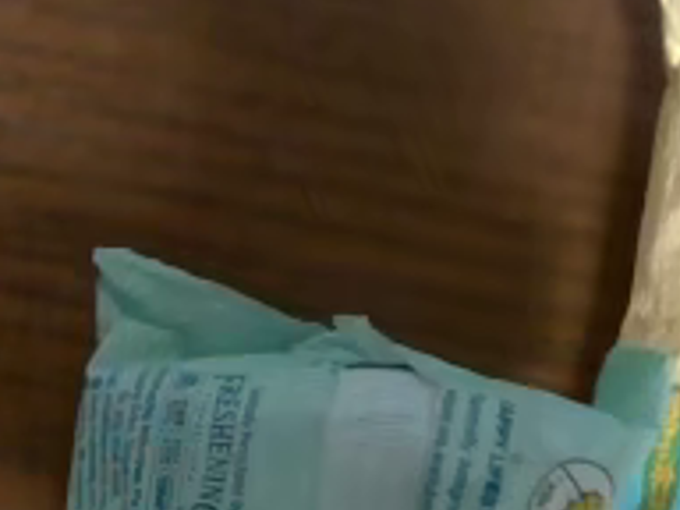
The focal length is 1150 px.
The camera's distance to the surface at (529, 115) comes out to 0.185 m.
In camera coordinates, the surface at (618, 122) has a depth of 0.189 m.
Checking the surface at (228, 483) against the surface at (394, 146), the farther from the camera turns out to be the surface at (394, 146).
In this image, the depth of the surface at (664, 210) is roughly 0.162 m.
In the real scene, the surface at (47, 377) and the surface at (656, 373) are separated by 0.082 m, point to point.
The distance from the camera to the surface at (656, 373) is 0.148 m.
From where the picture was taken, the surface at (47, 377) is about 0.160 m away.
